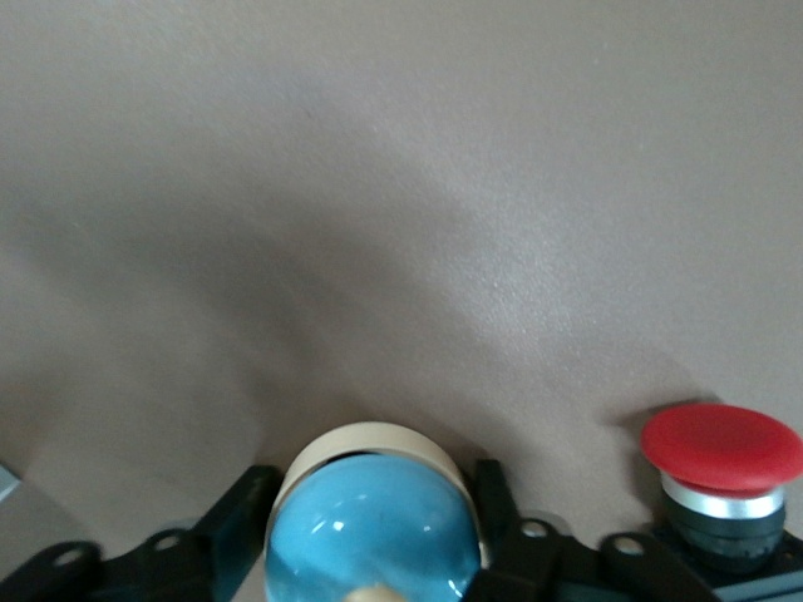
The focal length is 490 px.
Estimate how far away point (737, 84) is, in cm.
13.7
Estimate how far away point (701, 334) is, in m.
0.146
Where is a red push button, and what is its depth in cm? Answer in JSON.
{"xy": [729, 450], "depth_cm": 12.3}
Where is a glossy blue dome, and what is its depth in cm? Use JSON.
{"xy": [369, 521], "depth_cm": 11.6}
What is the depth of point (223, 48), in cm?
12.9
